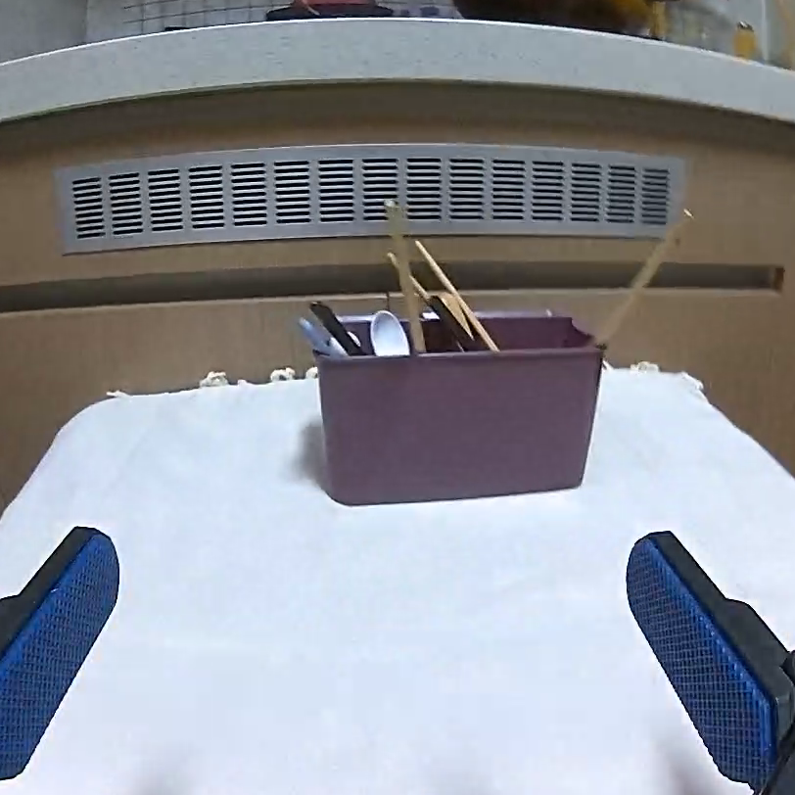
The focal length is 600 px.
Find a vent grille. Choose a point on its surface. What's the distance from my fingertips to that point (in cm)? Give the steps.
Where the fingertips would meet: at (369, 508), depth ≈ 13.1 cm
Vent grille: at (368, 194), depth ≈ 50.6 cm
Forward = object depth - fingertip depth = 50.6 - 13.1 = 37.5 cm
Right of the fingertips ≈ -0.1 cm
Down from the fingertips ≈ -17.0 cm
Total distance = sqrt(forward^2 + right^2 + down^2) = sqrt(37.5^2 + (-0.1)^2 + (-17.0)^2) = 41.2 cm
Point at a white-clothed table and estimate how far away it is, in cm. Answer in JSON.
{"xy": [368, 670], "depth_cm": 25.7}
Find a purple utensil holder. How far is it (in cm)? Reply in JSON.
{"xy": [455, 422], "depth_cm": 37.3}
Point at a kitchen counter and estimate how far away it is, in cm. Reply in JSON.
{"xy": [368, 68], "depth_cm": 44.7}
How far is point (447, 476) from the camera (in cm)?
38.7
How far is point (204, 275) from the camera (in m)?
0.53
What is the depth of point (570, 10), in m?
0.64
